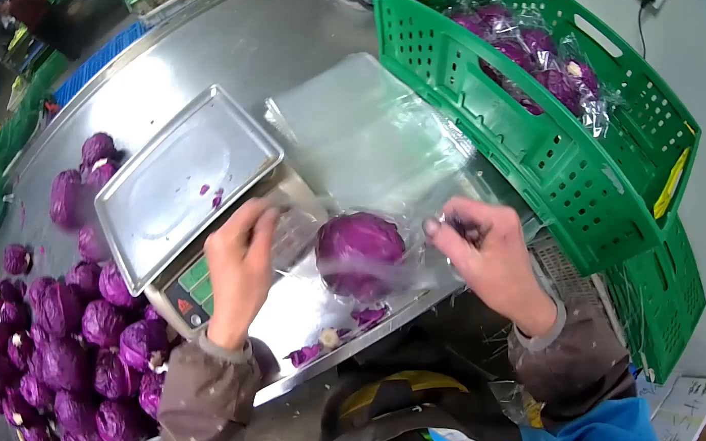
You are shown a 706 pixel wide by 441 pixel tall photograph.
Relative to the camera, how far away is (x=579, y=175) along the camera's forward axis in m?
0.34

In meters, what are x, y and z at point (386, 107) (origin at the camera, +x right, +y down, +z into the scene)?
(0.069, -0.228, 0.599)

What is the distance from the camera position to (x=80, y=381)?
357 mm

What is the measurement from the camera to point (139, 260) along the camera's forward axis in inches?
16.64

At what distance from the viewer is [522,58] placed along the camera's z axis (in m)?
0.48

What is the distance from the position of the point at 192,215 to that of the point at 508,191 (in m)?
0.55

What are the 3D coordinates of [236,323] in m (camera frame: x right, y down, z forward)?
(-0.098, 0.086, 0.242)

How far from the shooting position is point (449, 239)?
0.22 metres

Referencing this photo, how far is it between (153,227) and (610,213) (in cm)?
69.5

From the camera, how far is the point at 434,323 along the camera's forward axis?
3.801 ft

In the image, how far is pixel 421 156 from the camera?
56.3 centimetres

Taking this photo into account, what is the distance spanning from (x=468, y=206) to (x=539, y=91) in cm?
25.5

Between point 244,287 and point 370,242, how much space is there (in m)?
0.15

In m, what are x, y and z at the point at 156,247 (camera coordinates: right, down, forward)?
(-0.315, 0.037, 0.429)

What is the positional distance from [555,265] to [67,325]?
132.2cm

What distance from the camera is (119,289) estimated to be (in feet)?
1.45

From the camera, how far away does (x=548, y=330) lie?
20.4 cm
